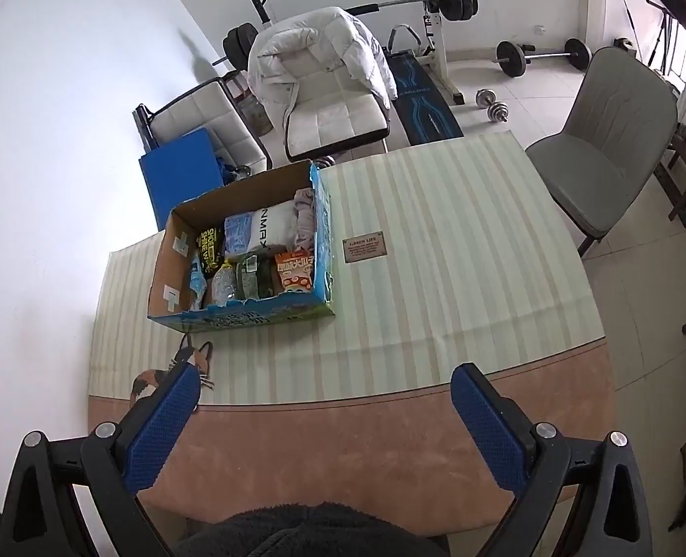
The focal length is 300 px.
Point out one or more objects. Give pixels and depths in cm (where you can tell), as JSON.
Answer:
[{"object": "striped table cloth", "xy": [425, 264], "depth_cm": 54.6}, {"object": "white puffer jacket", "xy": [353, 45], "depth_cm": 110.4}, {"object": "cardboard box", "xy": [165, 264]}, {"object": "small label plate", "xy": [365, 246], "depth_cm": 59.4}, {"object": "grey chair", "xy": [592, 142]}]

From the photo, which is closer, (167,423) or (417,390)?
(167,423)

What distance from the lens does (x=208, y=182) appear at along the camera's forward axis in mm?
1091

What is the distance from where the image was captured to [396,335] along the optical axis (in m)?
0.512

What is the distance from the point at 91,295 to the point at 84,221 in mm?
250

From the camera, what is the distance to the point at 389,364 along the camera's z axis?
0.495 meters

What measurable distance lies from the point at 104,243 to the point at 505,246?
114.7 centimetres

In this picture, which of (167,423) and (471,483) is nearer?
(167,423)

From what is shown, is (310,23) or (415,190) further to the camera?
(310,23)

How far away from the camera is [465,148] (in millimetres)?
615

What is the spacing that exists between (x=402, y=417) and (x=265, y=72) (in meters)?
1.496

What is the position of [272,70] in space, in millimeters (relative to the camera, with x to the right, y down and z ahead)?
(-324, -1004, 1183)

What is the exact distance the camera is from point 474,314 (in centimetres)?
48.6

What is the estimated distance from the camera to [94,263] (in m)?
0.737

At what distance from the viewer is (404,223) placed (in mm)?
589

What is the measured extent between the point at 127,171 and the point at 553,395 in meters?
1.449

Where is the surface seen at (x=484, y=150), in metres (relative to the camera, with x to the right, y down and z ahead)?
(0.331, -0.293, 0.599)

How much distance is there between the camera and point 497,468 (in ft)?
0.236
